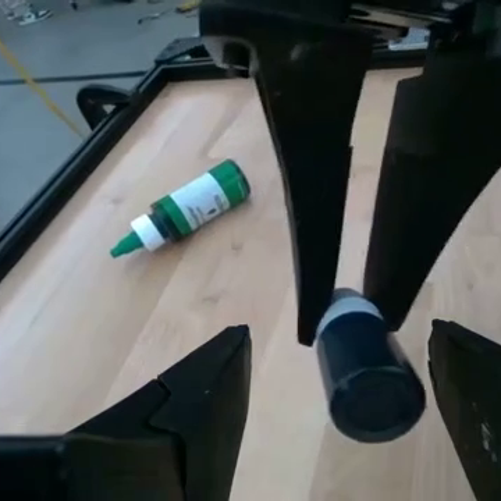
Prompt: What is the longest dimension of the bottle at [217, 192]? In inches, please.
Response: around 4.7 in

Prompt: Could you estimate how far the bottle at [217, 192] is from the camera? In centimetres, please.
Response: around 35.4 cm

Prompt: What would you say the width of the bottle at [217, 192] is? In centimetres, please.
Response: around 3.4 cm

